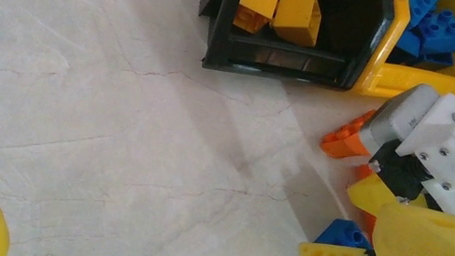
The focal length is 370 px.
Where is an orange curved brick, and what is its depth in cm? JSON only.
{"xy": [343, 143], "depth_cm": 27.1}
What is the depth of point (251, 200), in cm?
27.2
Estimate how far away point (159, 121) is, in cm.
26.9
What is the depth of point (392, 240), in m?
0.086
